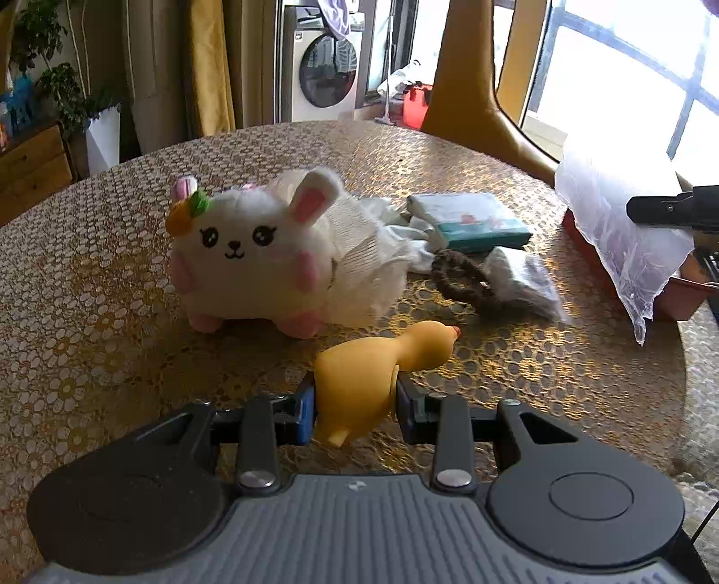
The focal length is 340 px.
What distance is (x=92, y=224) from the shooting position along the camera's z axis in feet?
1.001

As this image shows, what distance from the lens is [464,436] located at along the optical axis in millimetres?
75

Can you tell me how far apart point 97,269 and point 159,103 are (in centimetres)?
144.2

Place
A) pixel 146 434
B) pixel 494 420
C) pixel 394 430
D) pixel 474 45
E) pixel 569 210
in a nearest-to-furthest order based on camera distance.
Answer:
pixel 146 434 < pixel 494 420 < pixel 394 430 < pixel 569 210 < pixel 474 45

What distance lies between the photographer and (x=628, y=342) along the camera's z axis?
251mm

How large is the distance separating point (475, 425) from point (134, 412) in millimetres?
198

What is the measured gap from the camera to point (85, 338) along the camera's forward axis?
0.663 ft

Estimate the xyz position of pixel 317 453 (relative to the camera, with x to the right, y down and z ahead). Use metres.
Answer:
(-0.022, 0.086, 0.175)

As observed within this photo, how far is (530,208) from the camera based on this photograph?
407 mm

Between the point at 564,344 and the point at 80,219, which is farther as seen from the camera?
the point at 80,219

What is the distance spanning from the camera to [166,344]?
0.212 meters

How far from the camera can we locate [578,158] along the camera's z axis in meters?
0.219

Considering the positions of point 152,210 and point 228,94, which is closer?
point 152,210

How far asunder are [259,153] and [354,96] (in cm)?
183.2

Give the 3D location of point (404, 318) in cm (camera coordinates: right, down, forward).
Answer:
(3.5, 1.4, 25.0)

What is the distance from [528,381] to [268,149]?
1.478 feet

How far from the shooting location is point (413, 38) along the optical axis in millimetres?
2061

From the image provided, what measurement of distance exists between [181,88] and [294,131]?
1182 millimetres

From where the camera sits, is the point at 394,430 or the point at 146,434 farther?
the point at 394,430

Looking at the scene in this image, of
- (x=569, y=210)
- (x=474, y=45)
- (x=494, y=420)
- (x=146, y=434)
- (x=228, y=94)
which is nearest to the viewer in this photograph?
(x=146, y=434)

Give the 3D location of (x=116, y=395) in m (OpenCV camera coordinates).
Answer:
(-0.162, 0.065, 0.177)

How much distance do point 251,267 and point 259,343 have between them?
63 millimetres

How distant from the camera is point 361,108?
83.15 inches
